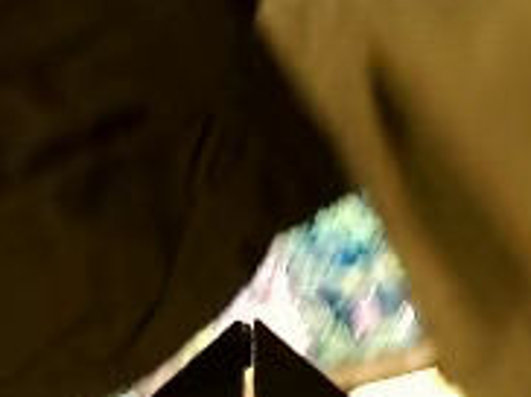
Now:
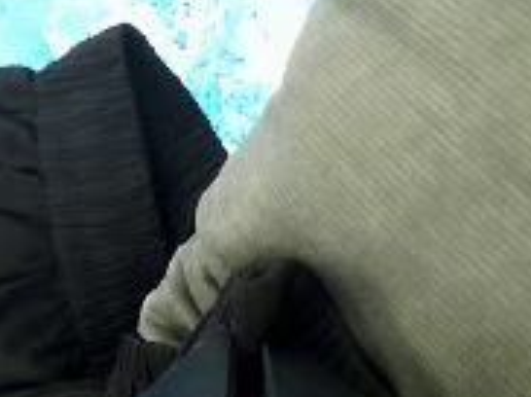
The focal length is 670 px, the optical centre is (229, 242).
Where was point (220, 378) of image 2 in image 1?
on the gripper
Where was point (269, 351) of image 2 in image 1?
on the gripper
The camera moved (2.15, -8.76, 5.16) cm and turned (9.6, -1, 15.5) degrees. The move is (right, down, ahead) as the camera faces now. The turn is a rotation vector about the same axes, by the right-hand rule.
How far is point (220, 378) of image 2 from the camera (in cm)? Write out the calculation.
Match in image 1: it moves with the camera, so can't triangulate
Depth by eye ≈ 13.2 cm
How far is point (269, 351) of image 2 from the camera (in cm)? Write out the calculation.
Match in image 1: it moves with the camera, so can't triangulate
Depth by eye ≈ 14.5 cm
